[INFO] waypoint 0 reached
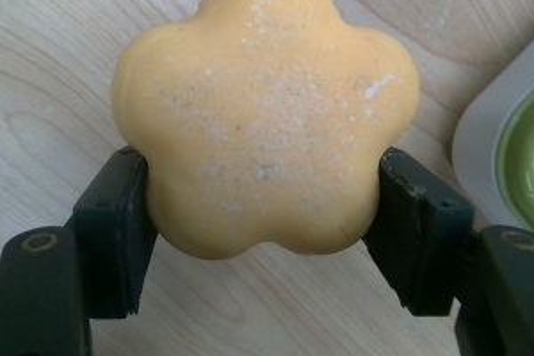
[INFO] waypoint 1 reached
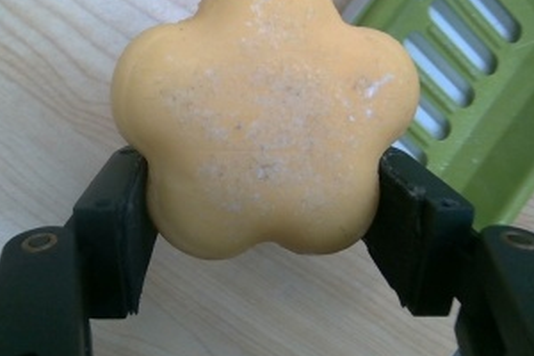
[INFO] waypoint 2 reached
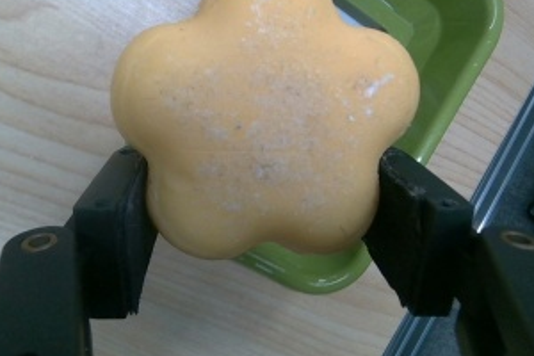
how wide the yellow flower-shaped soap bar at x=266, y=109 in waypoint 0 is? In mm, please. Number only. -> 61
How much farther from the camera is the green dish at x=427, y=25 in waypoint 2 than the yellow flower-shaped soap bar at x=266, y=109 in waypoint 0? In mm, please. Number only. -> 87
